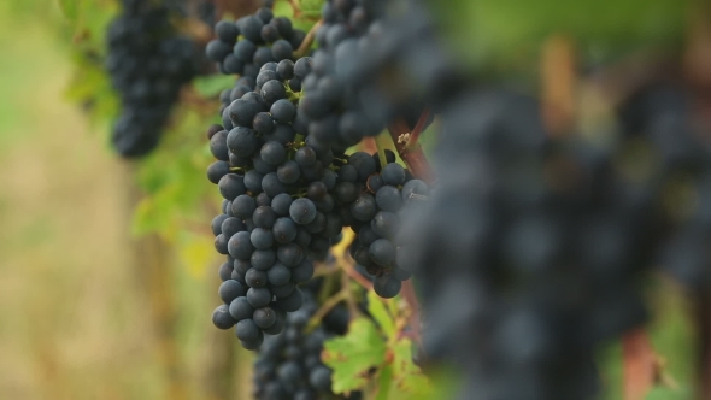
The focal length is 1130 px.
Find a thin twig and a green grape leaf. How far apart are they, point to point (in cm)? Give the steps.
Thin twig: pixel (410, 153), depth ≈ 54.1 cm
Green grape leaf: pixel (354, 356), depth ≈ 68.1 cm
Offset across the image ≈ 11.9 cm
Depth offset = 68.1 − 54.1 = 14.0 cm
Straight-line distance = √(offset across the image² + depth offset²) = √(11.9² + 14.0²) = 18.4 cm
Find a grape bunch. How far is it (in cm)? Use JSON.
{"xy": [268, 205], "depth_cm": 53.8}
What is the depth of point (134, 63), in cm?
87.4
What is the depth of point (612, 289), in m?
0.360
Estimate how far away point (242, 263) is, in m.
0.544
